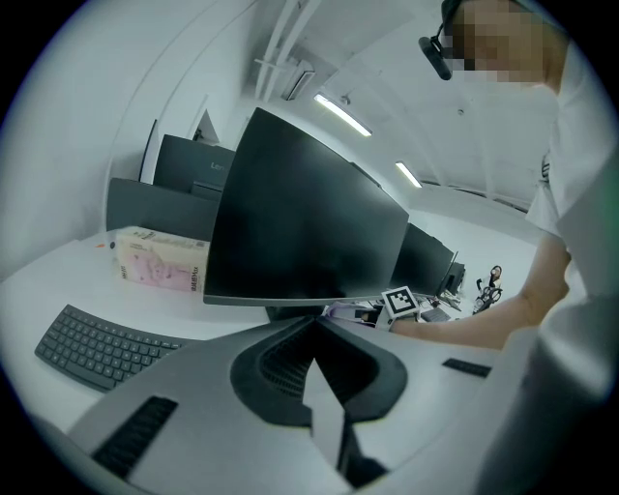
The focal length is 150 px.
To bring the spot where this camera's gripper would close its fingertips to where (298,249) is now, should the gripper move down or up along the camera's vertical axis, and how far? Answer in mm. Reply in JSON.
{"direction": "up", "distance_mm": 46}

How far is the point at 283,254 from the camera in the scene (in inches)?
10.16

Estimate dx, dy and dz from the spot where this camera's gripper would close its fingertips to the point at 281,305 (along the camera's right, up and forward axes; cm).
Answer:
(-7.1, -6.8, 16.8)

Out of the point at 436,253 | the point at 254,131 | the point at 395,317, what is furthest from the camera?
the point at 436,253

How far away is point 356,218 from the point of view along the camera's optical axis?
33.7 centimetres

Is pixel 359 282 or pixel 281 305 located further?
pixel 359 282

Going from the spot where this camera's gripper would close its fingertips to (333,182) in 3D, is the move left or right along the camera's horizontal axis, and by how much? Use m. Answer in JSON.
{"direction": "right", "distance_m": 0.032}

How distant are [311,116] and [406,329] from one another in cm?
360.9

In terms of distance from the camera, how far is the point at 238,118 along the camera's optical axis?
6.309 feet

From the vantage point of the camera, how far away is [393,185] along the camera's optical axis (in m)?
3.996

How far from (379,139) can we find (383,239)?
4317mm

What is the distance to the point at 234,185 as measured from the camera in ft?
0.623

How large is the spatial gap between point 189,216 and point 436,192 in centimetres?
579.6

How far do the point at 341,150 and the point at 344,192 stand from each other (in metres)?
3.428

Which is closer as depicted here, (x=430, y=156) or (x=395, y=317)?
(x=395, y=317)

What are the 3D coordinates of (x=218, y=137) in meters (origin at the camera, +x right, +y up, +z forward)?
(-1.496, 1.705, 1.742)

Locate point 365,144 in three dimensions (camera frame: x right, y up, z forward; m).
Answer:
(1.310, 2.568, 3.144)

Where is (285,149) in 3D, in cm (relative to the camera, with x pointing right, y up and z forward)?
(-4.6, 16.2, 21.7)

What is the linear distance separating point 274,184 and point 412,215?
17.918ft

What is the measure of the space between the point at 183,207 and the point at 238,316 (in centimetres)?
35.9

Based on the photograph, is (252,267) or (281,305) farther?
(281,305)

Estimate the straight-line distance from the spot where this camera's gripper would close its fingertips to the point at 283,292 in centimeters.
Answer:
18.0

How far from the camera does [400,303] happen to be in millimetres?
268

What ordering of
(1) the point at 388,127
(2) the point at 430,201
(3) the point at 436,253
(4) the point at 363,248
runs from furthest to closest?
(2) the point at 430,201
(1) the point at 388,127
(3) the point at 436,253
(4) the point at 363,248

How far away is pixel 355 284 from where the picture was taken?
390 mm

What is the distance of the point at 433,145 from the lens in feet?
7.909

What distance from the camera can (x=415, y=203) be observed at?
14.195 feet
